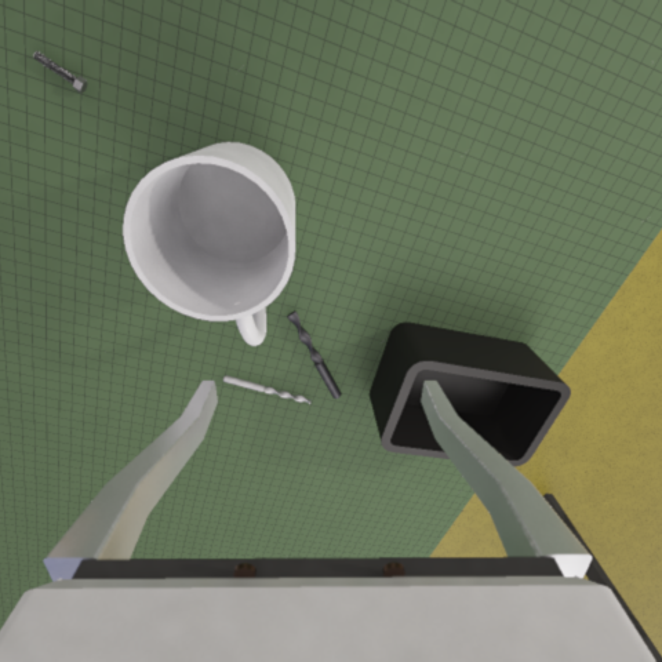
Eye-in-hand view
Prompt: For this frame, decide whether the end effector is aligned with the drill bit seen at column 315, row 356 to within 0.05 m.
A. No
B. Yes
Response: A. No

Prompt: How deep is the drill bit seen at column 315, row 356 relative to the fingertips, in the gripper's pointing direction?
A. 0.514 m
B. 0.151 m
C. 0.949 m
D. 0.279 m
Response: B. 0.151 m

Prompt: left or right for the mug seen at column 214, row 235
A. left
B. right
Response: A. left

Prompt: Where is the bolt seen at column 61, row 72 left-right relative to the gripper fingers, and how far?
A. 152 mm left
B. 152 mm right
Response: A. 152 mm left

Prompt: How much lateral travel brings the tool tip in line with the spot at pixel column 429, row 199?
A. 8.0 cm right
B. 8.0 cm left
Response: A. 8.0 cm right

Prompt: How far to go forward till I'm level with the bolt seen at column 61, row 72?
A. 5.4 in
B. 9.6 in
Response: A. 5.4 in

